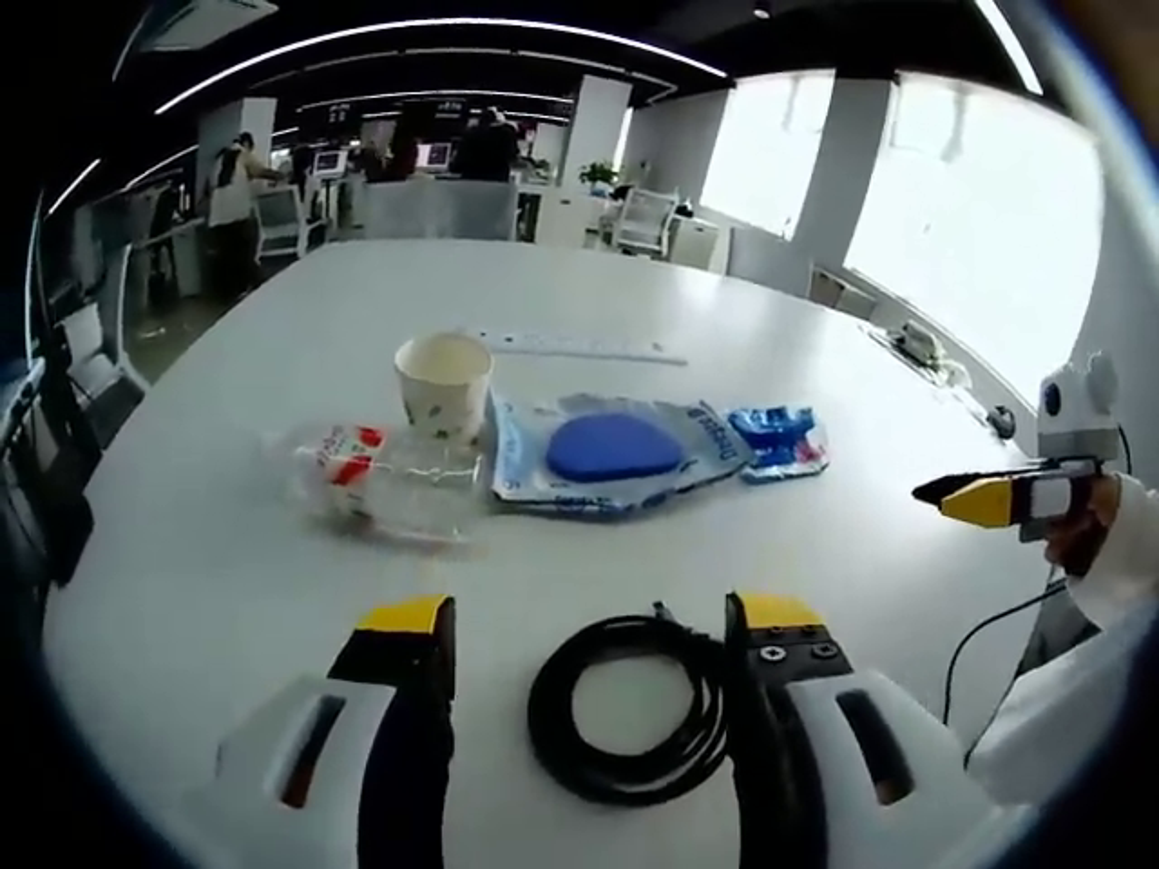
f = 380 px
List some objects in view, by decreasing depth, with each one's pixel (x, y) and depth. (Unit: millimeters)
1. green potted plant: [596, 174], 3030 mm
2. office chair: [643, 221], 2930 mm
3. computer monitor: [431, 156], 2297 mm
4. computer monitor: [328, 165], 2051 mm
5. white power strip: [498, 341], 439 mm
6. blue white plastic package: [786, 442], 367 mm
7. blue white plastic package: [714, 451], 313 mm
8. blue oval object: [602, 446], 305 mm
9. paper cup: [444, 377], 268 mm
10. clear plastic bottle: [392, 482], 193 mm

